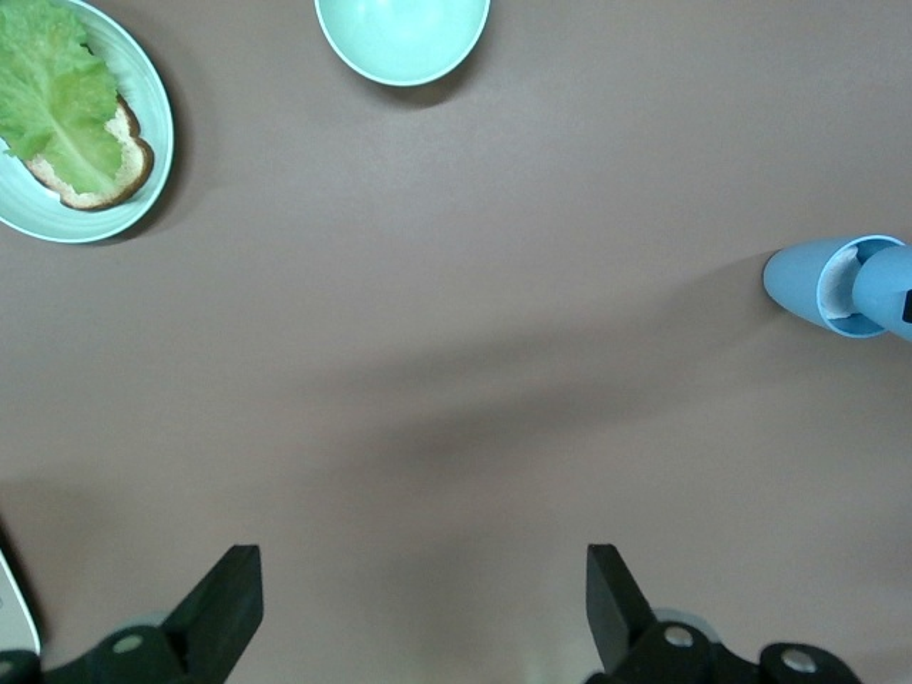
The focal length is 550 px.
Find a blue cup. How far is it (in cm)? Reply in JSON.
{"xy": [808, 277], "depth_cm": 44.2}
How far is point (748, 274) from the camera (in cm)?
51.6
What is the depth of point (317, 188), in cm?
49.7
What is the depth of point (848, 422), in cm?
54.8
